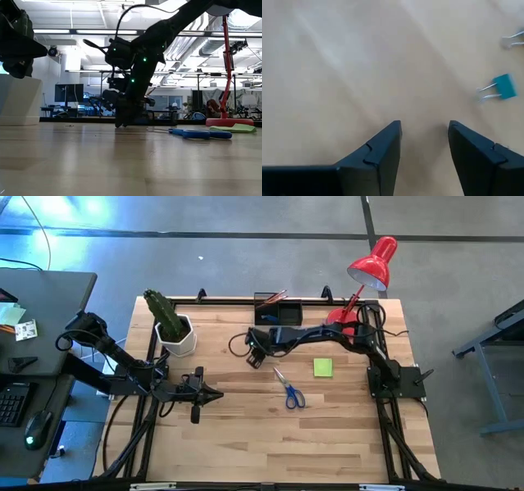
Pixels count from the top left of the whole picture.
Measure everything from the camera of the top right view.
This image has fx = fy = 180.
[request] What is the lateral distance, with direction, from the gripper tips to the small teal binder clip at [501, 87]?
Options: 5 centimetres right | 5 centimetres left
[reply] 5 centimetres right
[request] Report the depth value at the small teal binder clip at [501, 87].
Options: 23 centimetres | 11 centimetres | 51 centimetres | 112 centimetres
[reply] 11 centimetres
